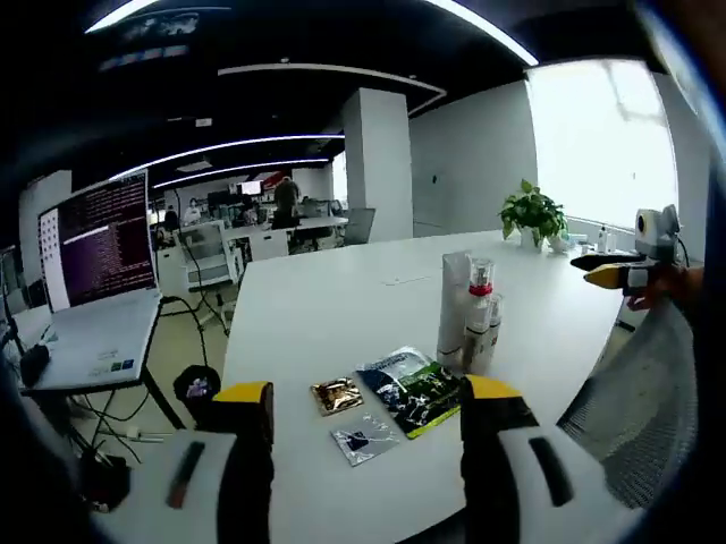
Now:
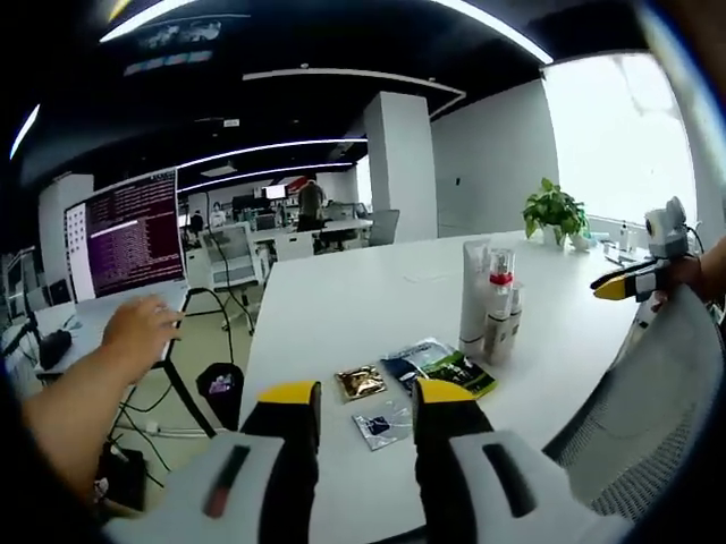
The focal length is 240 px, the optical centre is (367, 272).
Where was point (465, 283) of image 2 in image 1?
[444, 295]
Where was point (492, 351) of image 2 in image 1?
[471, 362]
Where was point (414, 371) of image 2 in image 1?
[391, 383]
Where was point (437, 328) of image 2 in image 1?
[414, 335]
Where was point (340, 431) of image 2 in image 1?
[319, 446]
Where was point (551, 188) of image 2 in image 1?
[530, 190]
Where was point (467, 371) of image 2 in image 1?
[445, 382]
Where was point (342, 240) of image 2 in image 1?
[316, 238]
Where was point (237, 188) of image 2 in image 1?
[213, 184]
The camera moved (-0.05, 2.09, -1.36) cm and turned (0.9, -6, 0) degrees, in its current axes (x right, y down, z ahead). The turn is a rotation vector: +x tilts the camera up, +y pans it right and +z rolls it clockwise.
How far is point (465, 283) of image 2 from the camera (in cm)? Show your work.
Same point in image 1: (444, 295)
Lens distortion: small
Corrected for the turn = (444, 295) rotated by (-0.9, 6, 0) degrees = (473, 300)
Disparity in y = 300 - 283 = 17 px
Pixels from centre = 300 - 272 = 28 px
Depth = (focal length * move down - pixels from centre * move ahead) / disparity = (240 * 2.09 - 28 * (-1.36)) / 17 = (501.6 - (-38.08)) / 17 = 539.68 / 17 = 31.7 cm
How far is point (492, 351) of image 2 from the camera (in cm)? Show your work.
Same point in image 1: (471, 362)
Lens distortion: too large to triangulate
Depth ~ 30.8 cm
